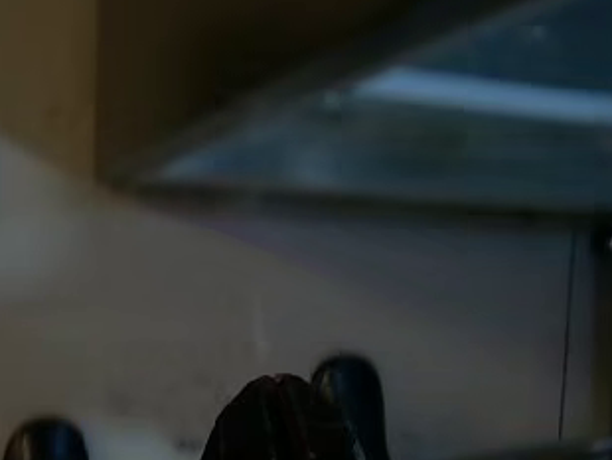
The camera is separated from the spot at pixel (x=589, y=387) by 30 inches.
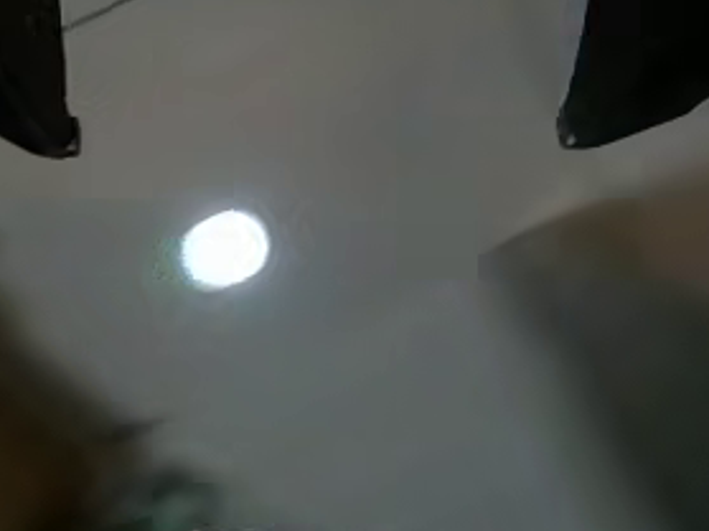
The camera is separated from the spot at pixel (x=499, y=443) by 34 inches.
